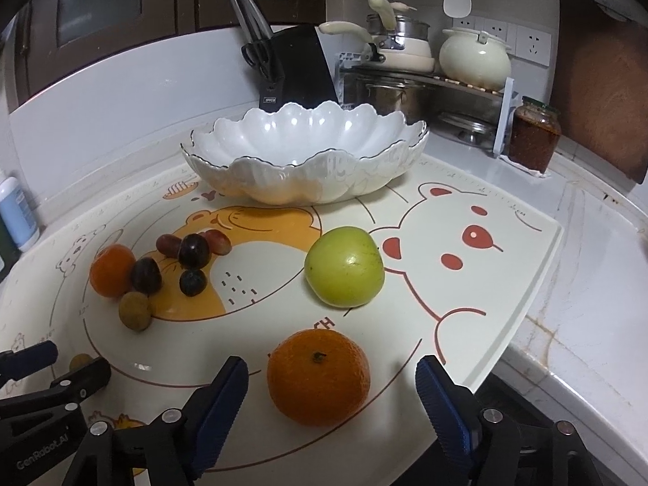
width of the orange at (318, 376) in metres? About 0.046 m.
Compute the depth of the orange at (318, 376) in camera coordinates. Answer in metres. About 0.108 m.
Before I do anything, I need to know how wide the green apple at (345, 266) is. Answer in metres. About 0.046 m.
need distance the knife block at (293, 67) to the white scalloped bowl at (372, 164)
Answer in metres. About 0.367 m.
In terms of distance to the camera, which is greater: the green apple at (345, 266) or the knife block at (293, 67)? The knife block.
